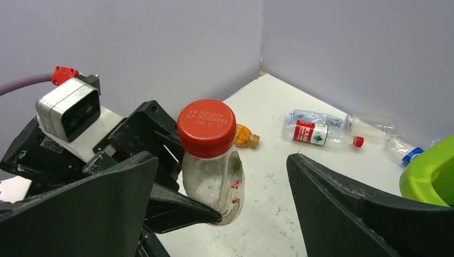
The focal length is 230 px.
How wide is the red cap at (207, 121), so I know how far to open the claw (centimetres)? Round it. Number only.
4
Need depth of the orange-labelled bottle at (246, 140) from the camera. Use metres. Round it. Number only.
0.70
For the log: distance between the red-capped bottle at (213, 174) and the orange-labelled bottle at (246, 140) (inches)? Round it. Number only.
21
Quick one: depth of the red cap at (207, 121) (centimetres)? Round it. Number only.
15
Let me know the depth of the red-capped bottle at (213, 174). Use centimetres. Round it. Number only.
18
